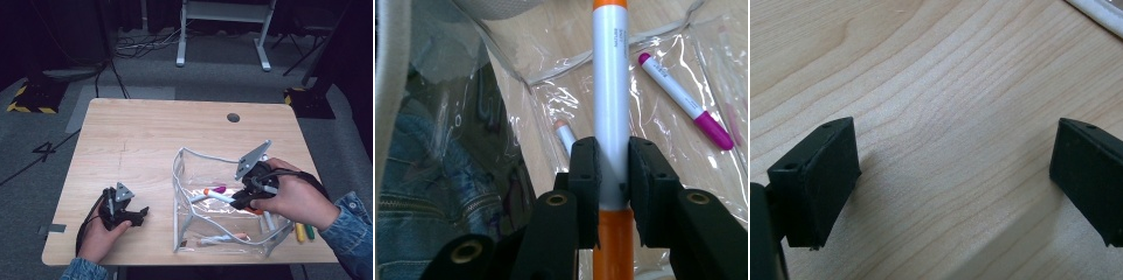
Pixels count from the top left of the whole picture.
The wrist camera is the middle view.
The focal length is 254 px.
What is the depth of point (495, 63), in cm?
29.8
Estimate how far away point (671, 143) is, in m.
0.273
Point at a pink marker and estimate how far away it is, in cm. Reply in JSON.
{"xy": [684, 100], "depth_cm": 26.3}
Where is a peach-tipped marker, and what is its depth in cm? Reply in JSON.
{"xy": [563, 135], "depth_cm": 27.4}
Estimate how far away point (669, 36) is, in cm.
28.5
